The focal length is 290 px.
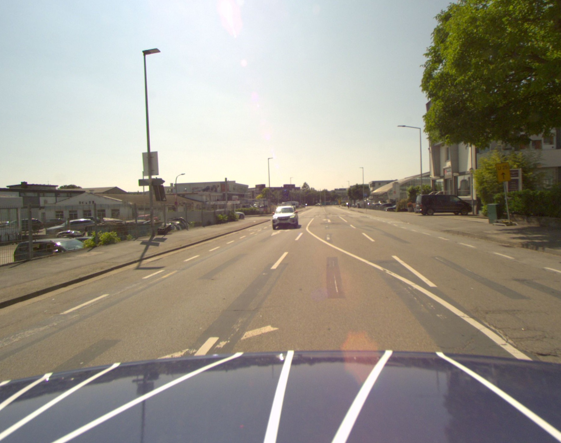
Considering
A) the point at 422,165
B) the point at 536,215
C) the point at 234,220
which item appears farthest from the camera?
the point at 422,165

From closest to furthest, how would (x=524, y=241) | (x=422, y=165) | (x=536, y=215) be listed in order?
(x=524, y=241), (x=536, y=215), (x=422, y=165)

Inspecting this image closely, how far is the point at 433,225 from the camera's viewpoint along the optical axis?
18815 millimetres

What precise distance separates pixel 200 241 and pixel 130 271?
18.7 feet

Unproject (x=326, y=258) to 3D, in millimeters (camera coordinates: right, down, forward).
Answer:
(1355, 1074, 8507)

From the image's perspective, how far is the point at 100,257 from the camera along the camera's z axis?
10006mm

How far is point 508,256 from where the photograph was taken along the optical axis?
8.13m

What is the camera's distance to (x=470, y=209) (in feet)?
84.1

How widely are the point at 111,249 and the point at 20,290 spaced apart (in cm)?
490

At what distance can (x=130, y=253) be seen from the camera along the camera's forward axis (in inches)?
426

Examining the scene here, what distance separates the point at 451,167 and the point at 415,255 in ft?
90.0

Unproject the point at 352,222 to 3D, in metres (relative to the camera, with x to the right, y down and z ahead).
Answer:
(5.72, 0.08, 22.80)

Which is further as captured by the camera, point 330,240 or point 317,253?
point 330,240

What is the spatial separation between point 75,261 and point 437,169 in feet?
117

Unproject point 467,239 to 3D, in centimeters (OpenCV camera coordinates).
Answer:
(820, 76, 1247)

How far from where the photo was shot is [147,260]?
9703 millimetres

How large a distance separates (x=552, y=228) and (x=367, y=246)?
8.00m

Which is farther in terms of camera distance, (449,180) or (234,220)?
(449,180)

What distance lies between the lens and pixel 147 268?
896 cm

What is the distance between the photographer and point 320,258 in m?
8.59

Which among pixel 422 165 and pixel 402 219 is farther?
pixel 422 165

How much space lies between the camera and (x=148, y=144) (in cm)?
1434

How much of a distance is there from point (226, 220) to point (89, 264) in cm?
1717
